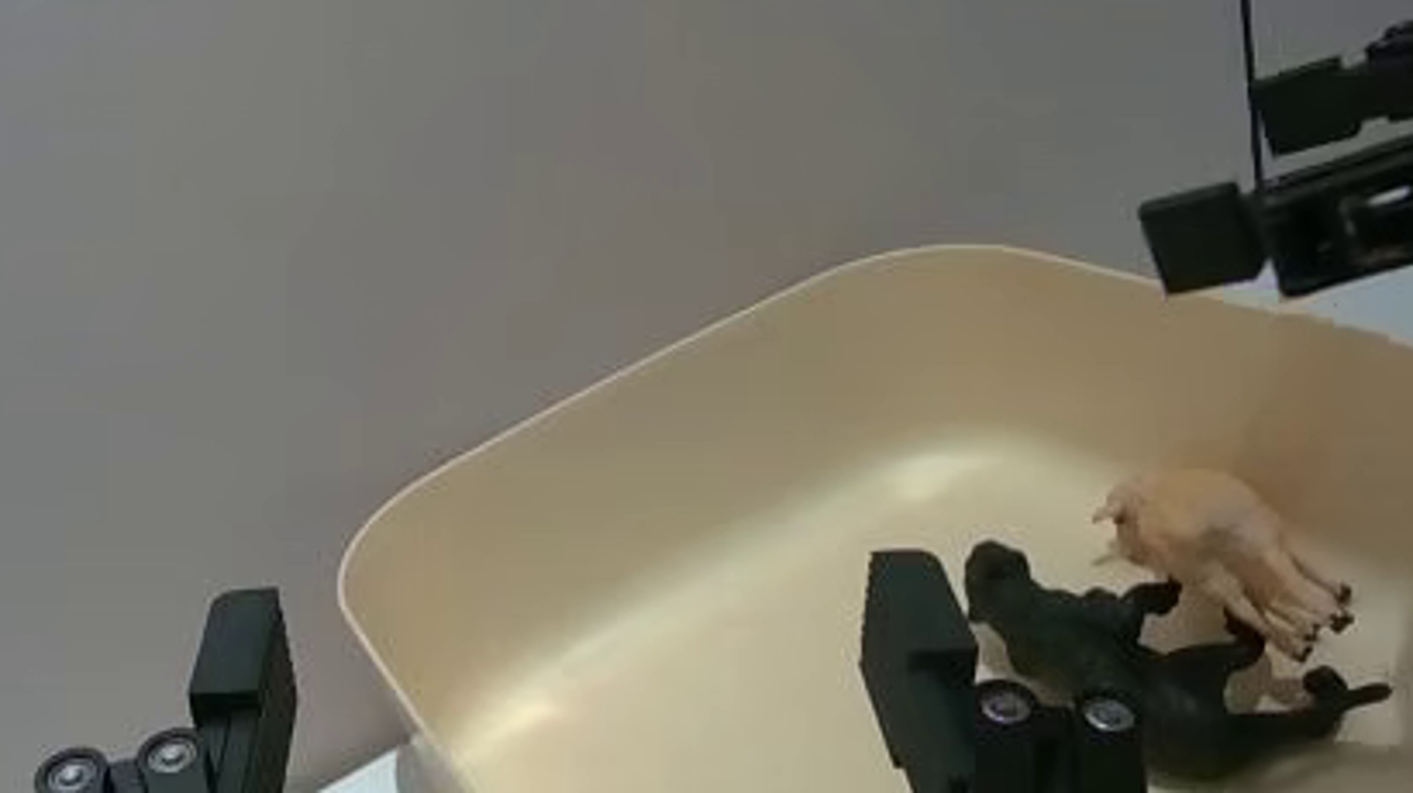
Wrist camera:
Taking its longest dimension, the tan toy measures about 2.9 inches.
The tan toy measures 1.1 inches across.
